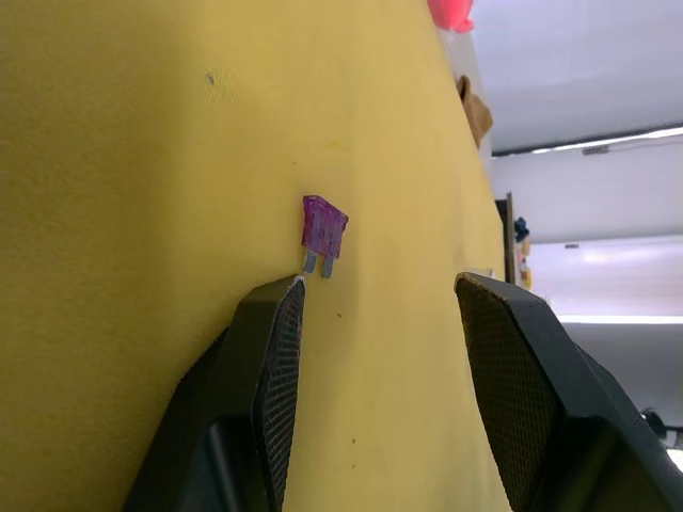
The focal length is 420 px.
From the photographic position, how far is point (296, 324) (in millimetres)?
88

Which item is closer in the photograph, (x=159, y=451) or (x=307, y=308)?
(x=159, y=451)

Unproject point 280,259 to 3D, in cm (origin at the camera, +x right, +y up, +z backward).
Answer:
(-1.5, 0.0, -10.3)

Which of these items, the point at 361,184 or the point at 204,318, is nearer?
the point at 204,318

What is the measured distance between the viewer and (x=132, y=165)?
0.232ft

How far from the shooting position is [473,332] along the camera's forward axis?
0.091 metres

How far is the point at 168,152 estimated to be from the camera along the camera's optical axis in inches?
3.05

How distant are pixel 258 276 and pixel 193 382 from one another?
32 millimetres

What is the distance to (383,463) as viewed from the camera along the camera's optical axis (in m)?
0.138

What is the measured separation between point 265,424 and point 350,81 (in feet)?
0.409

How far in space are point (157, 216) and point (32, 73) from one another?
2.7 centimetres

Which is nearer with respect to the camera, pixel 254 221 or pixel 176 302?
pixel 176 302

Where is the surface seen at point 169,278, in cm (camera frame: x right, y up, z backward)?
(-3.0, -0.3, -7.3)

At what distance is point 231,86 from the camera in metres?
0.093

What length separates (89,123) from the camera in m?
0.065

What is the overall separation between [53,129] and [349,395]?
94mm

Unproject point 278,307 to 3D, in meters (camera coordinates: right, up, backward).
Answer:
(-0.012, -0.009, -0.076)

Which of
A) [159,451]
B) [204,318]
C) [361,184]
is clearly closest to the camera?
[159,451]

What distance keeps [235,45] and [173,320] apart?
0.064m

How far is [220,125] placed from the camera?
0.090m

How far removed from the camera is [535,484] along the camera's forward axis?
0.063m

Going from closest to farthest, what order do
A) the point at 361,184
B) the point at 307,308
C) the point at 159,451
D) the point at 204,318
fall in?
the point at 159,451, the point at 204,318, the point at 307,308, the point at 361,184

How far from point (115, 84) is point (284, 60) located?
0.056 meters
